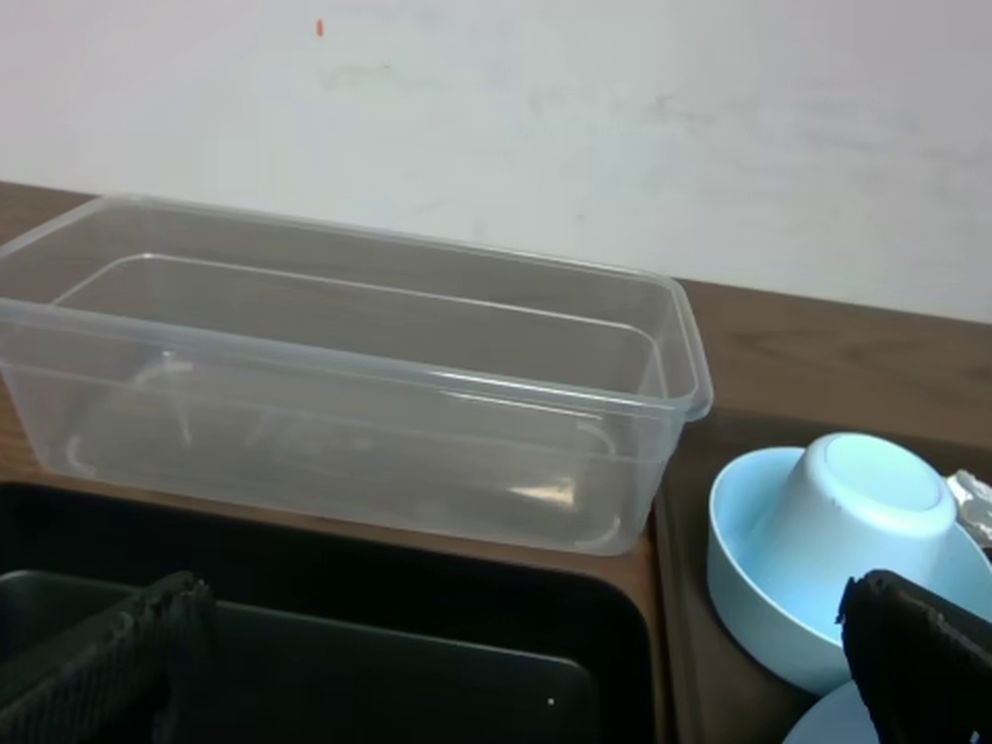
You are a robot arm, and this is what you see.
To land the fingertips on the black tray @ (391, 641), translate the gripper 55 millimetres to the left, 144 millimetres down and 124 millimetres forward.
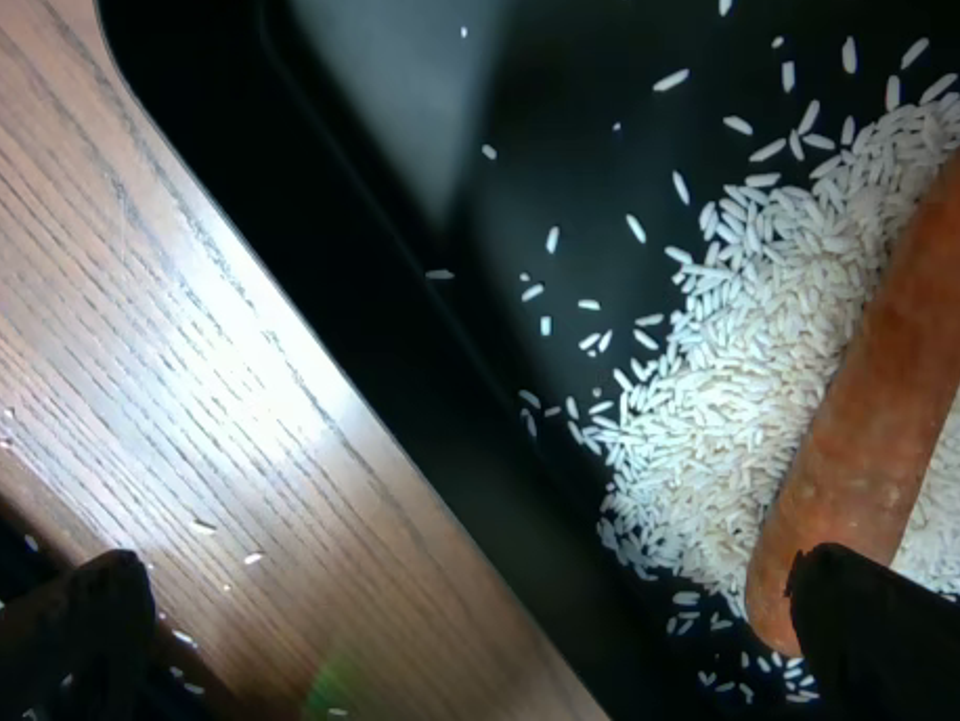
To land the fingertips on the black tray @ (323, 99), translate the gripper 30 millimetres to the left, 55 millimetres up and 85 millimetres forward.
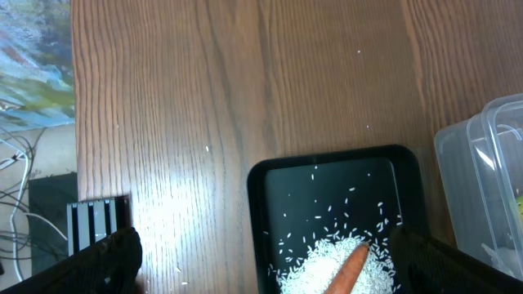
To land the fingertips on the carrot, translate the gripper 89 millimetres to the right, 188 millimetres down and 124 millimetres forward.
